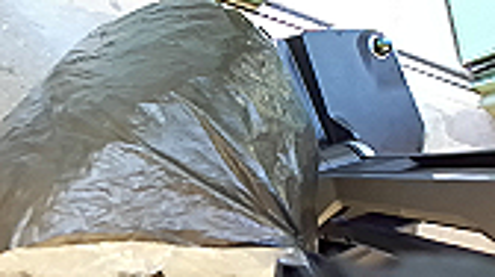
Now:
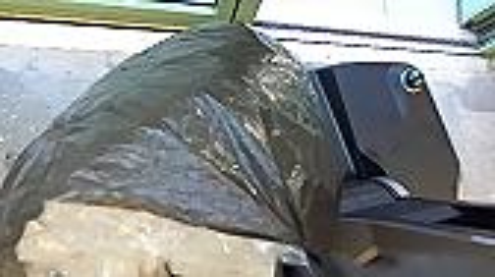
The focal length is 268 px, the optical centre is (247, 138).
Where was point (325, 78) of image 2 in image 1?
[295, 46]
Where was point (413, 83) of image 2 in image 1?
[382, 51]
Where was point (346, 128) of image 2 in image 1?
[316, 96]
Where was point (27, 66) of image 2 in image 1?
out of view
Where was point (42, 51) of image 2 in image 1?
out of view
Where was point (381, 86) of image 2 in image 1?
[350, 54]
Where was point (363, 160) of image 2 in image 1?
[333, 125]
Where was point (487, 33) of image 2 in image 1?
out of view
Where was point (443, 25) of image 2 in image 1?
out of view
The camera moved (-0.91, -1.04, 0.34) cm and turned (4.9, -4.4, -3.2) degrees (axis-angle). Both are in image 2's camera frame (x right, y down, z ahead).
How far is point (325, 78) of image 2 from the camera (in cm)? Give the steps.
In image 1: (295, 46)
Lens distortion: small
With the camera's turn undone = (295, 46) rotated by (-4.9, 4.4, 3.2) degrees = (320, 73)
Shift in x = 320 - 325 = -5 px, too small to triangulate
Depth ≈ 57.9 cm
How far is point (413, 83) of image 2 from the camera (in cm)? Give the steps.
In image 1: (382, 51)
Lens distortion: small
With the camera's turn undone = (382, 51) rotated by (-4.9, 4.4, 3.2) degrees = (410, 81)
Shift in x = 410 - 413 = -3 px, too small to triangulate
Depth ≈ 57.9 cm
